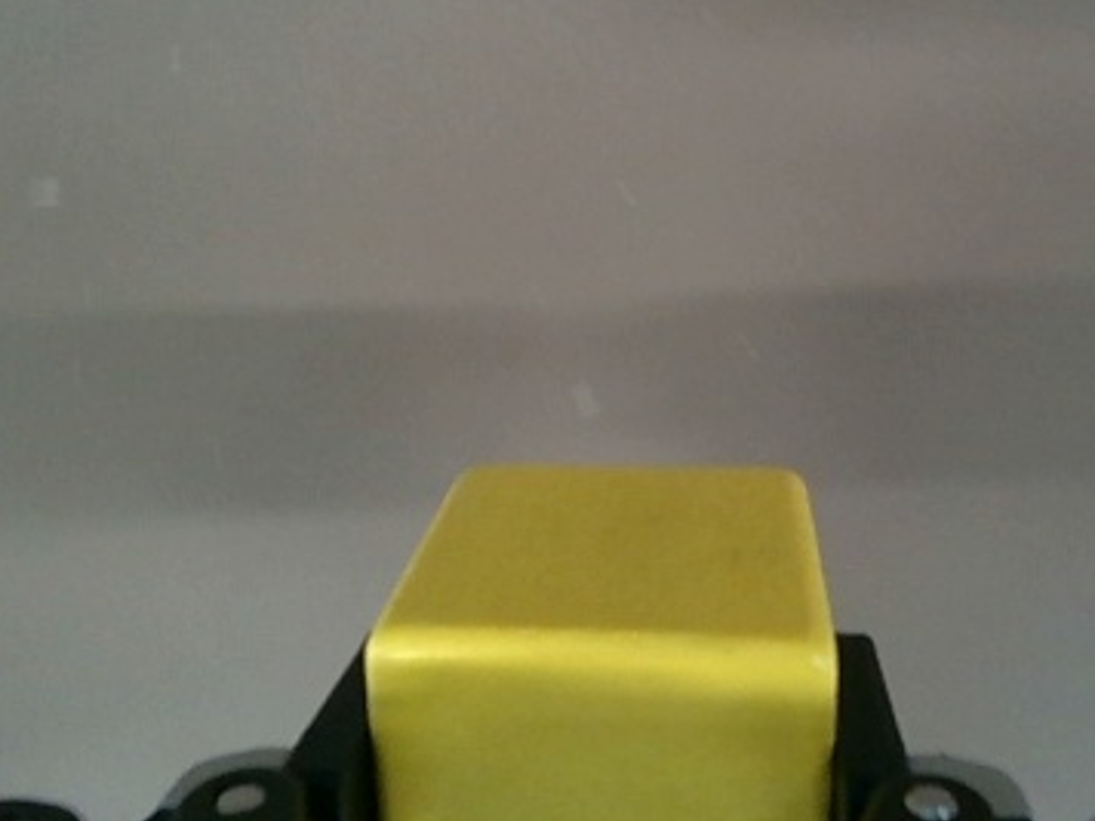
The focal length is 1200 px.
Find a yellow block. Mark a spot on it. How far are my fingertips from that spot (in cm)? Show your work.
Where the fingertips would meet: at (627, 699), depth ≈ 16.4 cm
Yellow block: at (598, 653), depth ≈ 12.9 cm
Ahead = object depth - fingertip depth = 12.9 - 16.4 = -3.5 cm
Right of the fingertips ≈ -0.1 cm
Down from the fingertips ≈ -1.8 cm
Total distance = √(ahead² + right² + down²) = √((-3.5)² + (-0.1)² + (-1.8)²) = 3.9 cm
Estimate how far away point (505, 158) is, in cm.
25.2
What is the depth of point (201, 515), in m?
0.286
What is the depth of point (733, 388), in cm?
28.0
